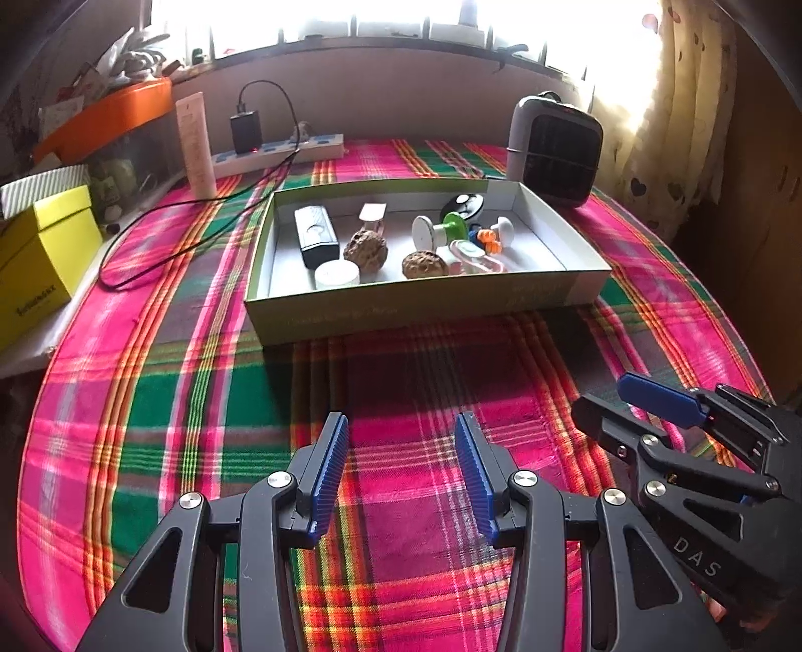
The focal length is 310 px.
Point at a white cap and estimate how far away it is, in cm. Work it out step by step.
Position in the image: (338, 272)
Endpoints: (314, 276), (358, 271)
Size in the image = sqrt((358 - 314)^2 + (276 - 271)^2) = 44 px
Physical size: about 2.7 cm
Depth = focal length * physical size / size in the image = 310 * 2.7 / 44 = 19.0 cm
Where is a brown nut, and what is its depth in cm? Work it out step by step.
Position in the image: (421, 263)
Endpoints: (402, 266), (445, 262)
Size in the image = sqrt((445 - 402)^2 + (266 - 262)^2) = 43 px
Physical size: about 2.7 cm
Depth = focal length * physical size / size in the image = 310 * 2.7 / 43 = 19.5 cm
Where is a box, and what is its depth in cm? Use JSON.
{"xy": [385, 304], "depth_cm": 16.4}
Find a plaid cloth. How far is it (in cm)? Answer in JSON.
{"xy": [163, 397], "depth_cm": 14.0}
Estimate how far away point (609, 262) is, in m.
0.254
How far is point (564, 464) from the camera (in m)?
0.130
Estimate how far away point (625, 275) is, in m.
0.243
